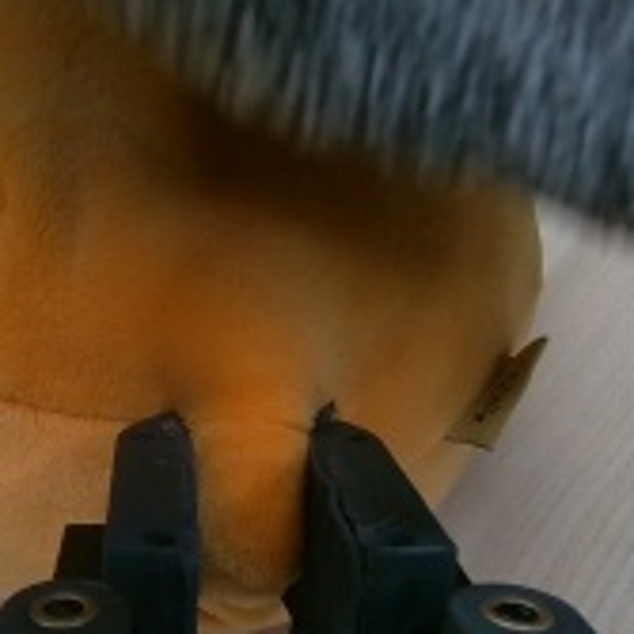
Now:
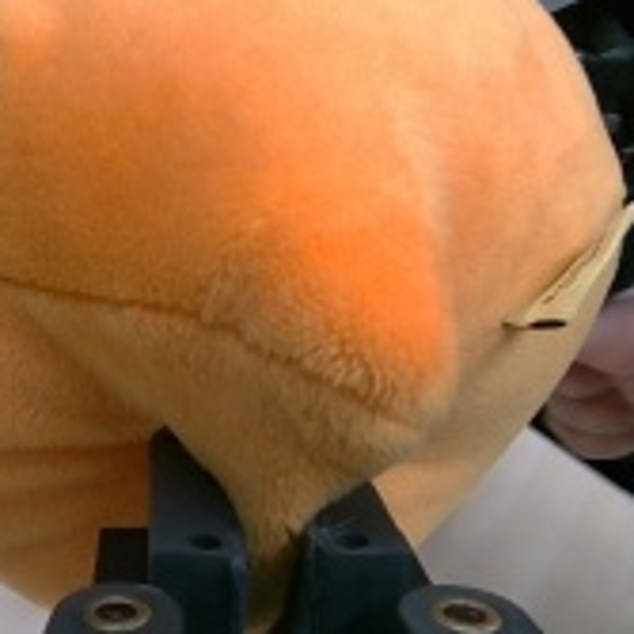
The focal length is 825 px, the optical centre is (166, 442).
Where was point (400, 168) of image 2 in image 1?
moved
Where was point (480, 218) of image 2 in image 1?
moved
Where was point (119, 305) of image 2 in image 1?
moved
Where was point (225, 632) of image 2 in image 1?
on the gripper
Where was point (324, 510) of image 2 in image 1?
on the gripper
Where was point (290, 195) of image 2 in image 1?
moved
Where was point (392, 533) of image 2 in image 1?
on the gripper
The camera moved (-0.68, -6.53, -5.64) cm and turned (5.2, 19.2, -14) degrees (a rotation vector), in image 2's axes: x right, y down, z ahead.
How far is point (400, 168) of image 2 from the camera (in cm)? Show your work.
In image 1: it moved, so can't triangulate
Estimated depth ≈ 8.5 cm
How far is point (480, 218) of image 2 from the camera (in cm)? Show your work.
In image 1: it moved, so can't triangulate
Estimated depth ≈ 11.2 cm
